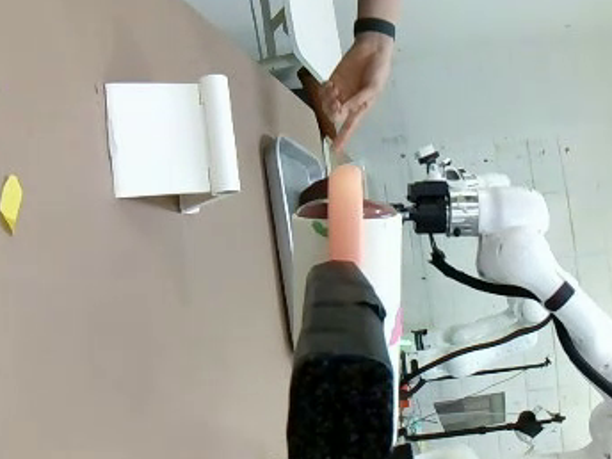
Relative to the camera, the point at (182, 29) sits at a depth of 72.3 cm.
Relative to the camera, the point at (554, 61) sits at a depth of 373.7 cm.
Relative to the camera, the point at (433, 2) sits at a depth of 343.0 cm.
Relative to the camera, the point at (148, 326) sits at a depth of 55.1 cm.
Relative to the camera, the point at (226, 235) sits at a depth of 76.8 cm.
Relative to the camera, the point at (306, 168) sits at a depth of 117.7 cm.
